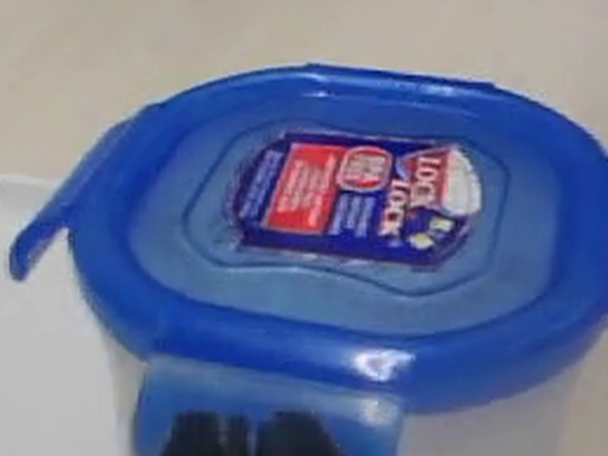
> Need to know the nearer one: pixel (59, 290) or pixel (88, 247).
The closer one is pixel (88, 247).
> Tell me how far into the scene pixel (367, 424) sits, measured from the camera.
I'd say 136 mm.
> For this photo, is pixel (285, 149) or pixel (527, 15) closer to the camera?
Pixel (285, 149) is closer.
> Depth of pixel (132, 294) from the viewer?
Maybe 149 mm.
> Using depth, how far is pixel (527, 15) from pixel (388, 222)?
Roughly 481 mm.
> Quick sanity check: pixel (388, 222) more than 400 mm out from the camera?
no
